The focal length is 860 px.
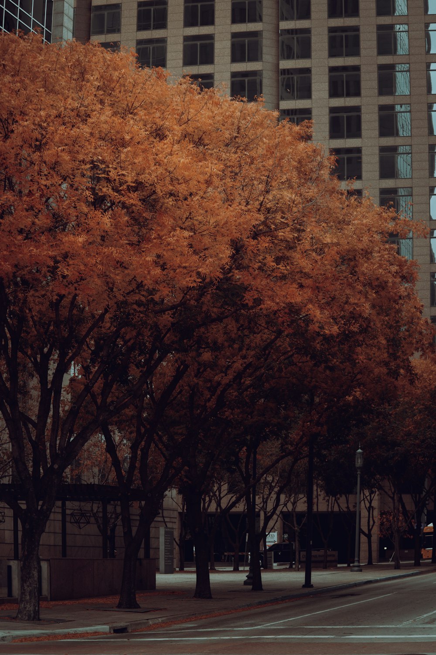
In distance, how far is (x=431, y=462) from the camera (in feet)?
149

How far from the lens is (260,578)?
33906 millimetres

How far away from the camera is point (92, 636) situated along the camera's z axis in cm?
1931

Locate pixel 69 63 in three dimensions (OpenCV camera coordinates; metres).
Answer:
(-3.17, -5.64, 18.41)

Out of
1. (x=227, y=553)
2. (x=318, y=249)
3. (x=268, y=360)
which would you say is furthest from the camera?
(x=227, y=553)

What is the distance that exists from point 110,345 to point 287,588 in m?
17.4

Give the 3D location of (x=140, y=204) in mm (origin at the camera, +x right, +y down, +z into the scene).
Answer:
(-1561, -2466, 17266)

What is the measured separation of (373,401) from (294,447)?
3.65 m

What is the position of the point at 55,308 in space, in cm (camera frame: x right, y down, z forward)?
(-368, -42, 1950)

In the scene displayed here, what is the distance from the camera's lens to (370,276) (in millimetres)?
22188

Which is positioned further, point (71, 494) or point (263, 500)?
point (263, 500)

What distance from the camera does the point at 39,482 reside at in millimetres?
21766

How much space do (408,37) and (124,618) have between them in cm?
6328

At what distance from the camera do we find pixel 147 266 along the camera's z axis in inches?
682

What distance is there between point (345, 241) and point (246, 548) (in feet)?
150

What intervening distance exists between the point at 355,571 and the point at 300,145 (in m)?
32.0

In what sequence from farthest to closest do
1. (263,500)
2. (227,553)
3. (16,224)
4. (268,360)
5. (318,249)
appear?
(227,553) → (263,500) → (268,360) → (318,249) → (16,224)

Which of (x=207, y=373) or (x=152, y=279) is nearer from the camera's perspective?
(x=152, y=279)

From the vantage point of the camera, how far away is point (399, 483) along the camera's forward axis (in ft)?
161

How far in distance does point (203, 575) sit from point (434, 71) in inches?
2214

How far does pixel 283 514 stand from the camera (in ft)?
223

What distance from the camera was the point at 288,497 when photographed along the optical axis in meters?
54.6

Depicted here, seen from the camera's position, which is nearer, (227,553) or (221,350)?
(221,350)
